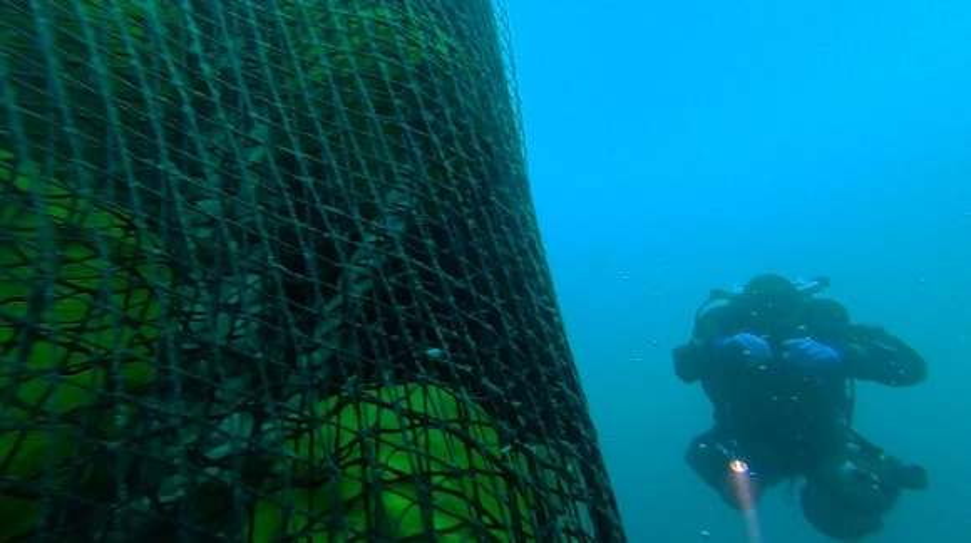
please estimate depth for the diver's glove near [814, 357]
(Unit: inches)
Roughly 116.7 in

